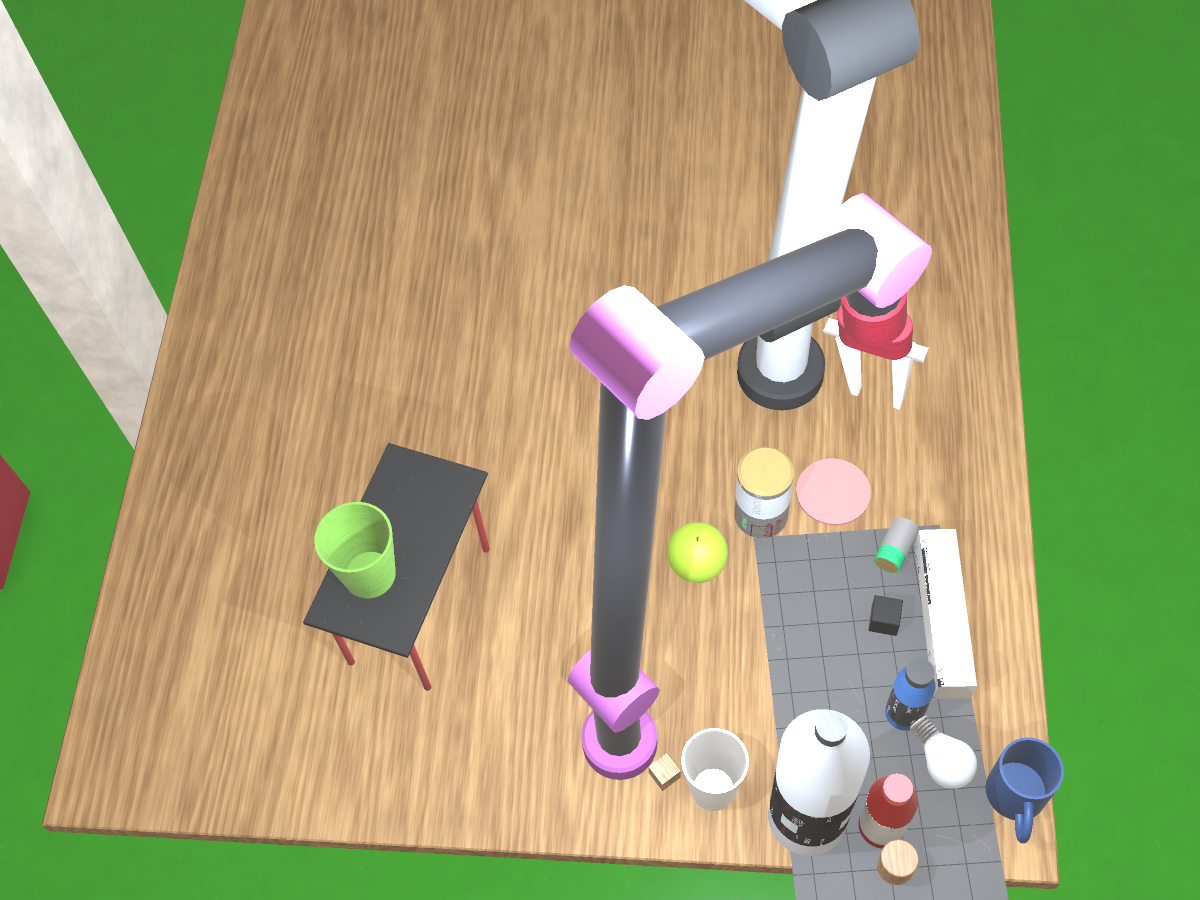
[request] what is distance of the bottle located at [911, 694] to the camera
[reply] 1.65m
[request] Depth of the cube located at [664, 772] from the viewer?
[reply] 1.70m
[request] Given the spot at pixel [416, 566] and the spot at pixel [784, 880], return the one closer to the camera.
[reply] The spot at pixel [416, 566]
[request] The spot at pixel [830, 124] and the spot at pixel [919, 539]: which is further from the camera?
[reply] The spot at pixel [919, 539]
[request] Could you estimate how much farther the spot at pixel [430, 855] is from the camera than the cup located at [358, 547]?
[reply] 0.86m
